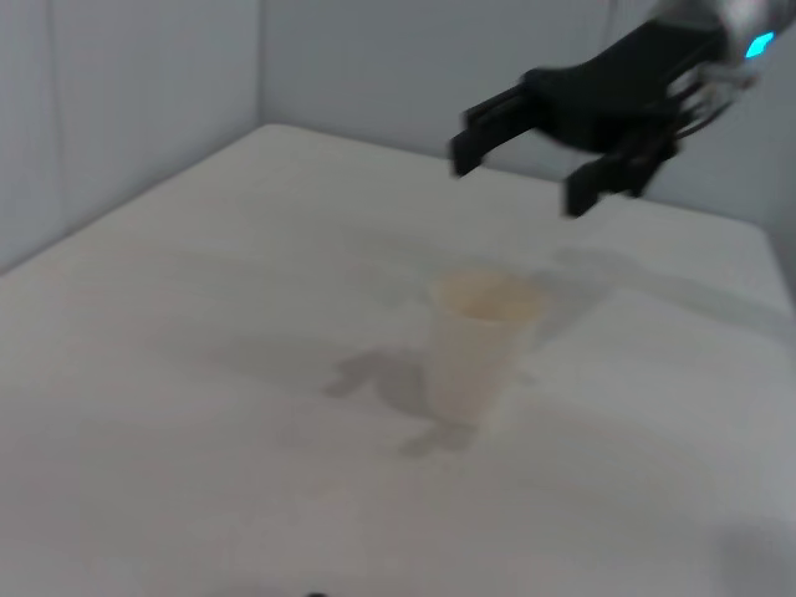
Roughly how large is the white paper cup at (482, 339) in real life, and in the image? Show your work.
Physical span ≈ 9.6 cm
Edge pixels: (476, 424), (488, 272)
Span in pixels = √((488 − 476)² + (424 − 272)²) = 152 px
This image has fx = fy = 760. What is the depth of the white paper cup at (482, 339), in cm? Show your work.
Depth = focal length × physical span ÷ span in pixels = 760 × 9.6 ÷ 152 = 48.0 cm
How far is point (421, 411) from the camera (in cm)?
48.5
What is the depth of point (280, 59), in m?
0.90
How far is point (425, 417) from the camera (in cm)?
48.1
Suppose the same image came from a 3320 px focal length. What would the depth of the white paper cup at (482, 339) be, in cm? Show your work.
Depth = focal length × physical span ÷ span in pixels = 3320 × 9.6 ÷ 152 = 209.7 cm
